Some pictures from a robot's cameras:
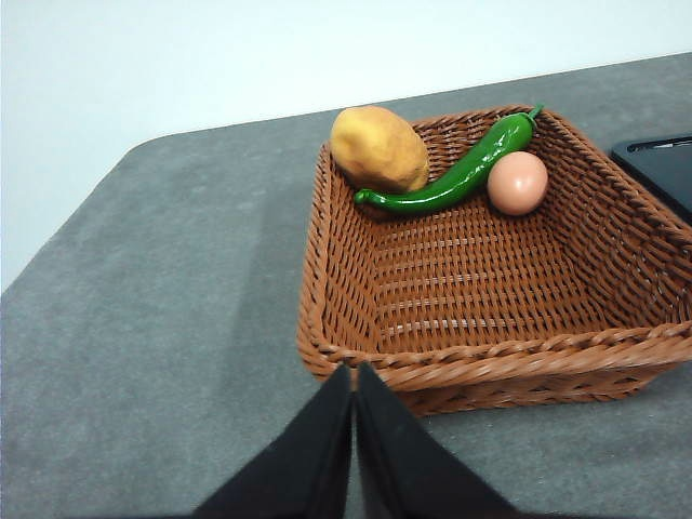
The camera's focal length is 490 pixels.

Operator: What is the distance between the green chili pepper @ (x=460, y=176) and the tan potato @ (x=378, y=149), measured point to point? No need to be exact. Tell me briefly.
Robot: Straight line: 3 inches.
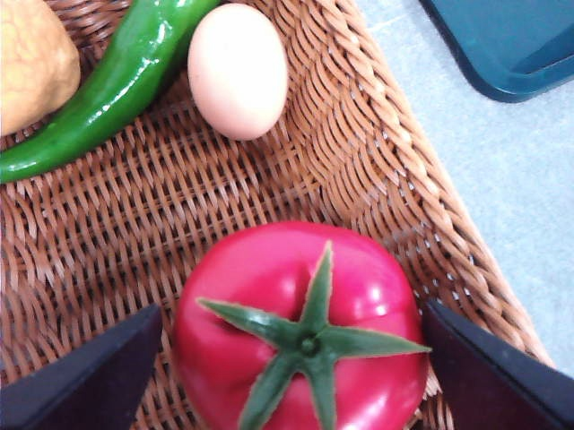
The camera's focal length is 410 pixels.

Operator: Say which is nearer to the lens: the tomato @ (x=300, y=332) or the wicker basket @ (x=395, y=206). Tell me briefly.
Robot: Going with the tomato.
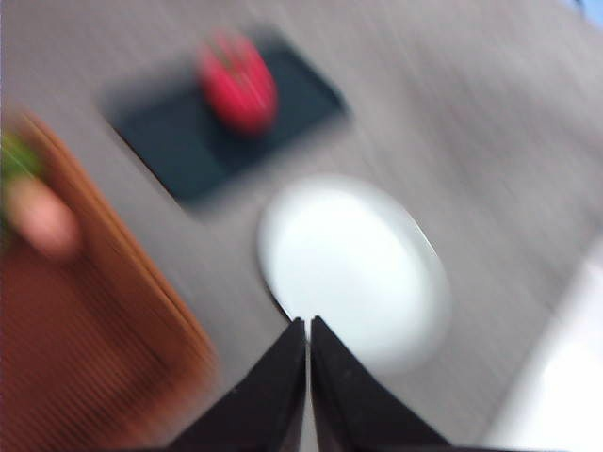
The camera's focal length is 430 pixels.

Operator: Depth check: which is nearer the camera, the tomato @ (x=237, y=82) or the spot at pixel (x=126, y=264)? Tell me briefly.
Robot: The spot at pixel (x=126, y=264) is nearer the lens.
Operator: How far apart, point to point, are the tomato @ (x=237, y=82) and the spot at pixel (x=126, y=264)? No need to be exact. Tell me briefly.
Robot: I get 10 inches.
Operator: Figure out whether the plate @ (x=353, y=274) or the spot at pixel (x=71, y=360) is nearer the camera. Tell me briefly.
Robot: The spot at pixel (x=71, y=360) sits closer.
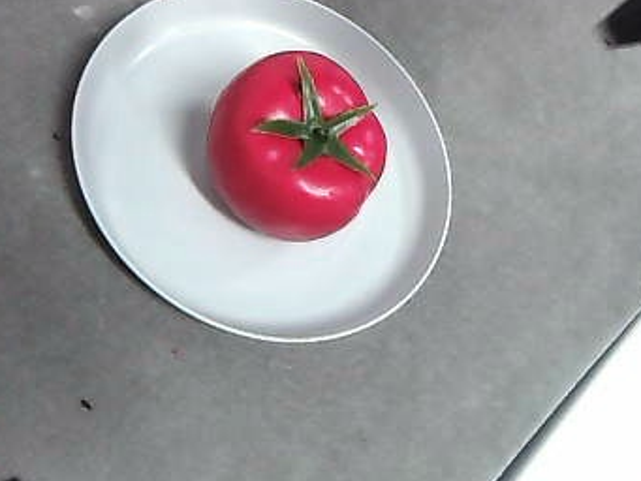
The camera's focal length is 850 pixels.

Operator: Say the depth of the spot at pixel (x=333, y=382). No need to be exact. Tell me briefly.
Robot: Approximately 16 inches.
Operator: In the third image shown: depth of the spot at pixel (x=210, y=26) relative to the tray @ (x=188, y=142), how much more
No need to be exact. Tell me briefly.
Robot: 4 inches more distance.
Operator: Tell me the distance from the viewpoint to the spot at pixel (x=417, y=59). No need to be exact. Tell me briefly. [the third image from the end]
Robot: It's 9 inches away.
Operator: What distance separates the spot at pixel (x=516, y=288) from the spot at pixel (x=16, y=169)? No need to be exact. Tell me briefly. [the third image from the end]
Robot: Estimated: 9 inches.
